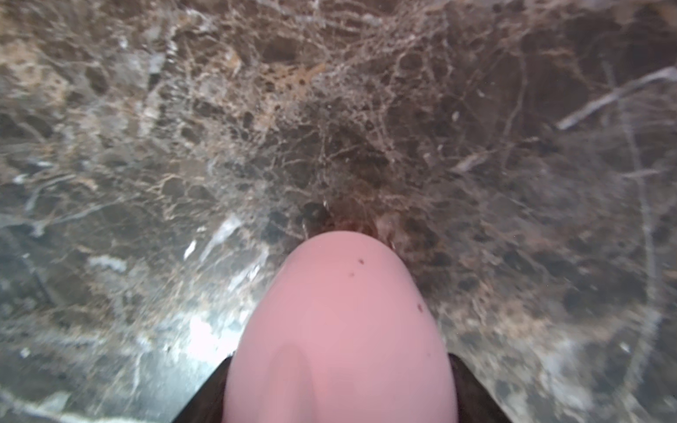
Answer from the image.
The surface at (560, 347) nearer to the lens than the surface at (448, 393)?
no

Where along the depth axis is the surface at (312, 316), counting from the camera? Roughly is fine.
around 0.07 m

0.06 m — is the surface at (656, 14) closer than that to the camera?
no

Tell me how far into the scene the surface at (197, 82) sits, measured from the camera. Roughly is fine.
around 0.11 m

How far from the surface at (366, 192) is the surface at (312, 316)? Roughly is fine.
around 0.06 m

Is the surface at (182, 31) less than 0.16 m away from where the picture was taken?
yes

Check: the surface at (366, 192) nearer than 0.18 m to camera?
yes

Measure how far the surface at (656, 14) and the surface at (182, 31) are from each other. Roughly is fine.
around 0.17 m

